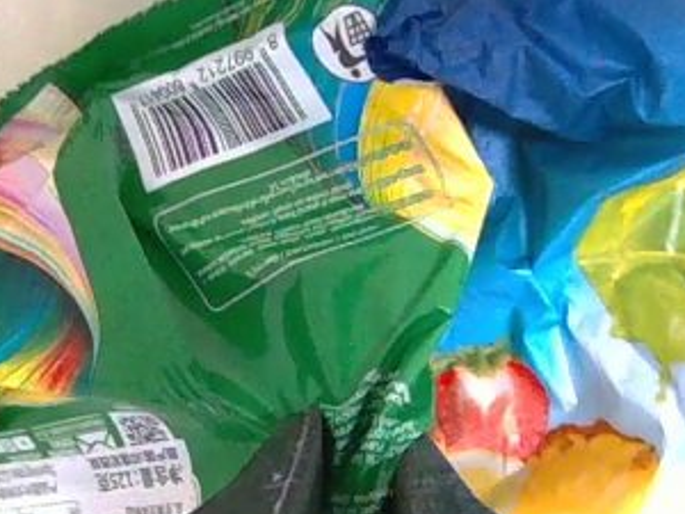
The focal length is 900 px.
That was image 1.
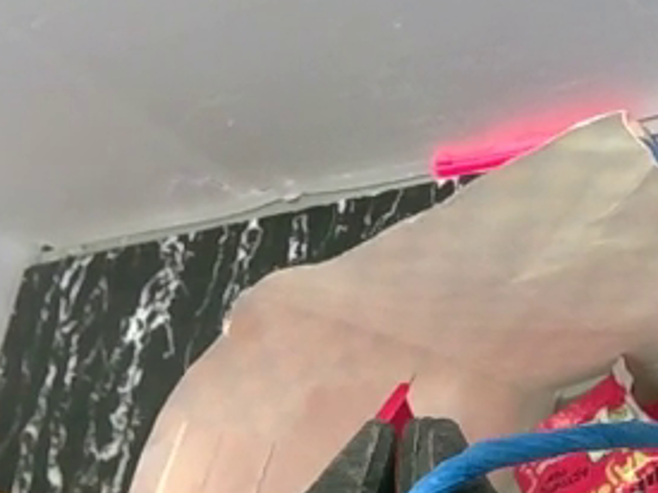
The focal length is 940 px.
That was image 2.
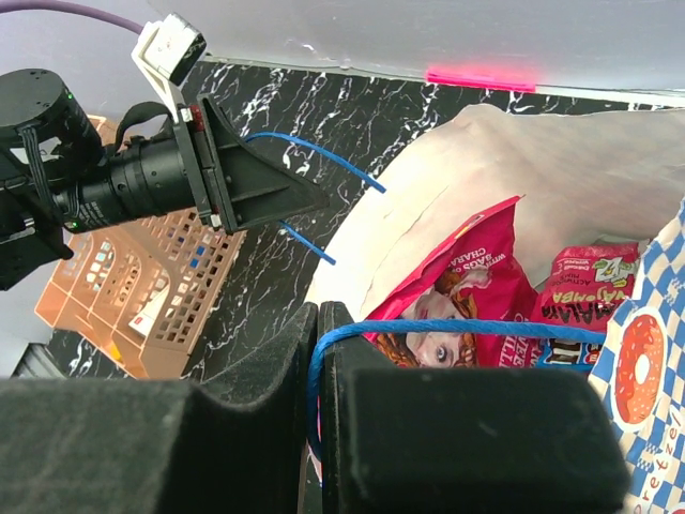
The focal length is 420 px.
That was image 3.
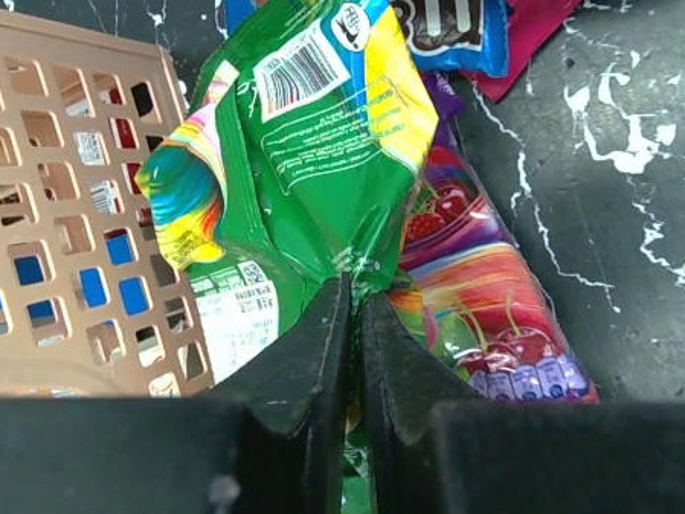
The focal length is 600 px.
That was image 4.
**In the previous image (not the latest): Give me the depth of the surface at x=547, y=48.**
The surface at x=547, y=48 sits about 0.496 m away.

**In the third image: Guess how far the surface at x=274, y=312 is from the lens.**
Roughly 0.620 m from the viewpoint.

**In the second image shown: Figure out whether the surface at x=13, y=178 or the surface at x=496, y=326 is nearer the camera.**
Closer: the surface at x=496, y=326

